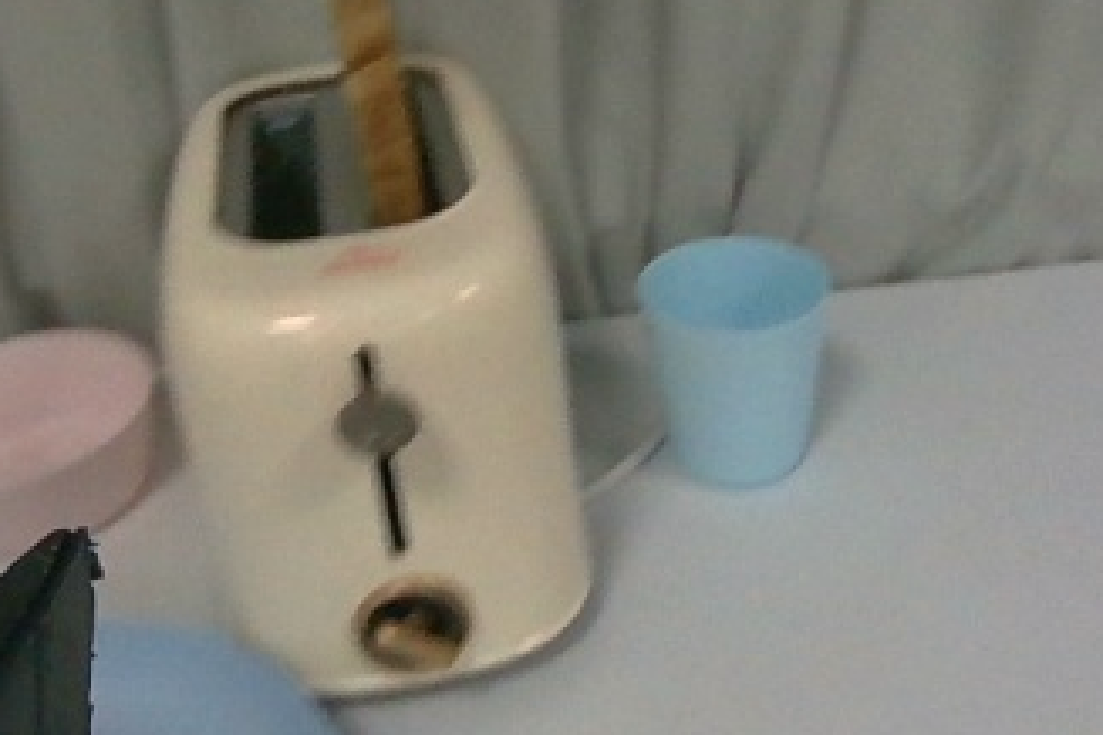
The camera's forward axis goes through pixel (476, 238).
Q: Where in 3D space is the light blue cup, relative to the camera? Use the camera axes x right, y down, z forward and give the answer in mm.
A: (108, 70, 531)
